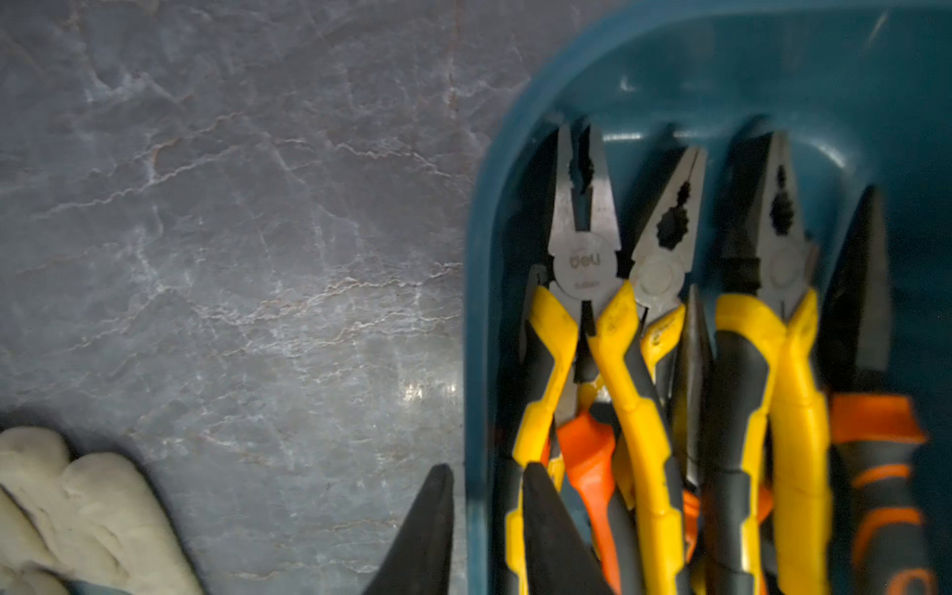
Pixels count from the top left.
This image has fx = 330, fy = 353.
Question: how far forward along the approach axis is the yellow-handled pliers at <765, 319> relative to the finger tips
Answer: 3.6cm

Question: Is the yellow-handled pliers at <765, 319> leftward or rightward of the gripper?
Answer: right

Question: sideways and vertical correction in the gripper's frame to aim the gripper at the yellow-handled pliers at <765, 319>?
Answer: 9.8cm to the right / 2.9cm up

